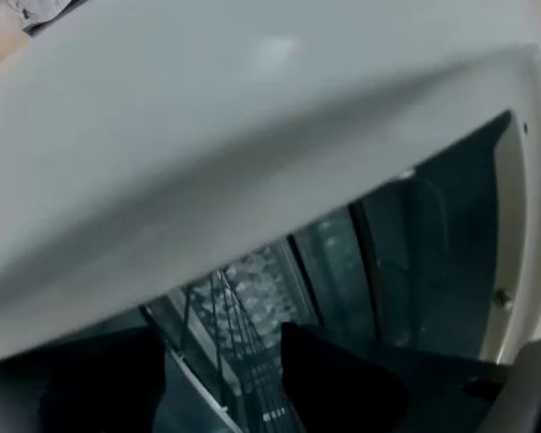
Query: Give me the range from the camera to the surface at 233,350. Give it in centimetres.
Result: That's 30.1 cm.
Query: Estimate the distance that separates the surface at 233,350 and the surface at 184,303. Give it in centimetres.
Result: Close to 11.4 cm.
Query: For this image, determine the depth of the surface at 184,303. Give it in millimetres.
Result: It's about 261 mm away.
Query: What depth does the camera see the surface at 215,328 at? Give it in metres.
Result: The camera is 0.287 m from the surface at 215,328.
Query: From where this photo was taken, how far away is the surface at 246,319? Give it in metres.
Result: It's roughly 0.301 m from the lens.
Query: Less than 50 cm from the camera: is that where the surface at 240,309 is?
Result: Yep
